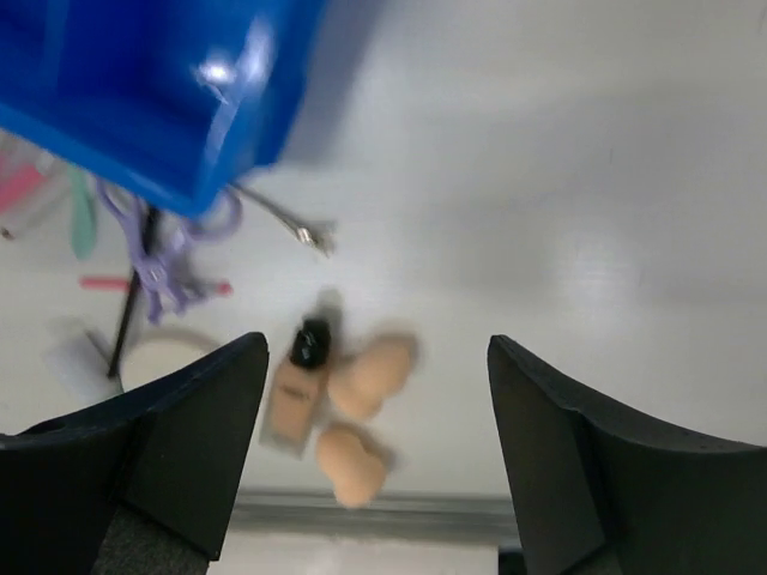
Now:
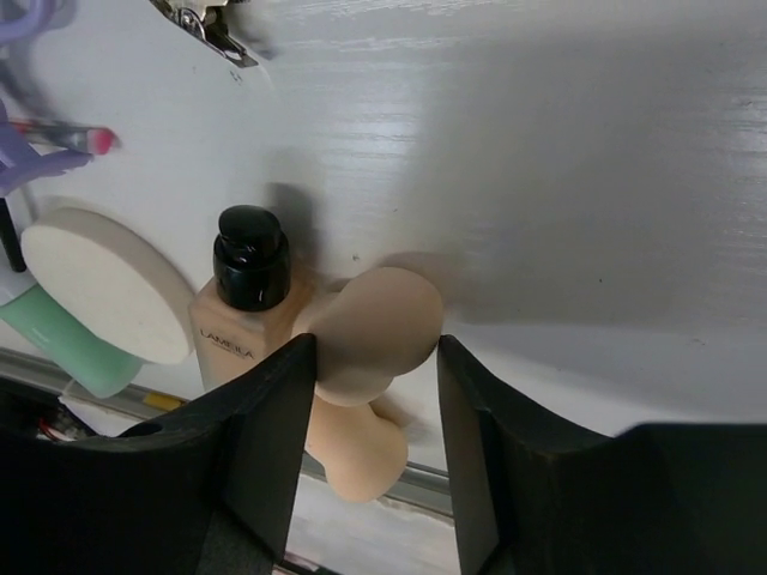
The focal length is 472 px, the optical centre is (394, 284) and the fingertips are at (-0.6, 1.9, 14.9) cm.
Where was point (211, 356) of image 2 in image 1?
[278, 404]
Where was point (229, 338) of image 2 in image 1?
[296, 388]
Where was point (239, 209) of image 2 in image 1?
[307, 318]
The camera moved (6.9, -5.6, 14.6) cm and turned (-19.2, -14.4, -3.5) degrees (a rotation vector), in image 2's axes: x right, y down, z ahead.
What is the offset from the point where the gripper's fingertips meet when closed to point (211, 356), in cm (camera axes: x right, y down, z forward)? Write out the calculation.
Same point in image 1: (278, 404)
Lens distortion: small
Corrected for the turn = (278, 404) rotated by (19.2, 14.4, 3.5) degrees = (399, 238)
Disparity in x = 399 - 211 = 188 px
Pixels from centre = 399 - 394 = 5 px
Depth = (focal length * move right - pixels from centre * move ahead) / disparity = (472 * 6.9 - 5 * 14.6) / 188 = (3256.8 - 73) / 188 = 3183.8 / 188 = 16.9 cm
Right of the camera = (x - centre x) * depth / focal length = (211 - 394) * 16.9 / 472 = -6.6 cm
Down from the camera = (y - centre y) * depth / focal length = (356 - 284) * 16.9 / 472 = 2.6 cm
From the fingertips = (right, down, depth) - fingertips = (-6.6, 2.6, 16.9) - (-0.6, 1.9, 14.9) = (-6.0, 0.7, 2.0) cm
Between the fingers? no
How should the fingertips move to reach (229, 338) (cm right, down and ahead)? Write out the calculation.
Same point in image 1: (296, 388)
Lens distortion: small
Corrected for the turn = (296, 388) rotated by (19.2, 14.4, 3.5) degrees = (416, 224)
Disparity in x = 416 - 229 = 187 px
Pixels from centre = 416 - 394 = 22 px
Depth = (focal length * move right - pixels from centre * move ahead) / disparity = (472 * 6.9 - 22 * 14.6) / 187 = (3256.8 - 321.2) / 187 = 2935.6 / 187 = 15.7 cm
Right of the camera = (x - centre x) * depth / focal length = (229 - 394) * 15.7 / 472 = -5.5 cm
Down from the camera = (y - centre y) * depth / focal length = (338 - 284) * 15.7 / 472 = 1.8 cm
From the fingertips = (right, down, depth) - fingertips = (-5.5, 1.8, 15.7) - (-0.6, 1.9, 14.9) = (-4.9, -0.1, 0.8) cm
Between the fingers? maybe
